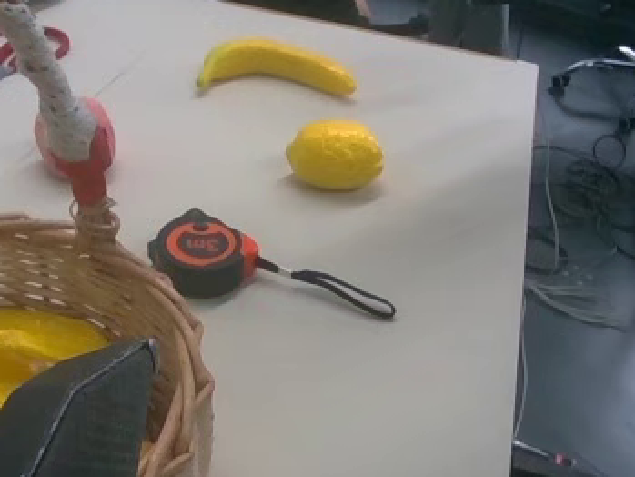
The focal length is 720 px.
For the spot at column 128, row 419 and the spot at column 514, row 70, whose distance to the camera is larger? Reply in plain English.
I'd go with the spot at column 514, row 70.
Tell me how far it is between the spot at column 246, row 255 and the spot at column 297, row 323. Reply in plain English.
Close to 5.3 centimetres.
Pick the farther one: the spot at column 246, row 255 or the spot at column 437, row 448. Reply in plain English.
That's the spot at column 246, row 255.
